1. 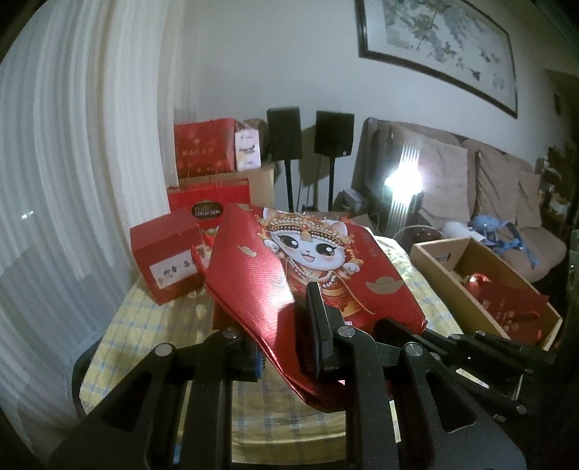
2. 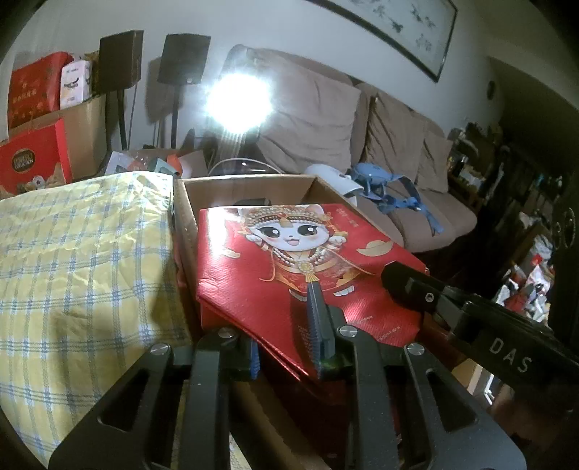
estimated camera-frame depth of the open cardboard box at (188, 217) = 21.3 cm
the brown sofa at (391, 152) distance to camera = 114.2 cm
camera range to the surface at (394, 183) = 99.7 cm
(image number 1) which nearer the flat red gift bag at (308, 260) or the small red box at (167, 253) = the flat red gift bag
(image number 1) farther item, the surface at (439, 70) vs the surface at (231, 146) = the surface at (439, 70)
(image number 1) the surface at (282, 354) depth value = 8.4 cm
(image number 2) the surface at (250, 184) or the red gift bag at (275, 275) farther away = the surface at (250, 184)
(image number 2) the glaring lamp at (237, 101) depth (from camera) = 49.9 cm
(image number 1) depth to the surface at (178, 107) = 83.9 cm
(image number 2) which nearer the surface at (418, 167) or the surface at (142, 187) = the surface at (142, 187)
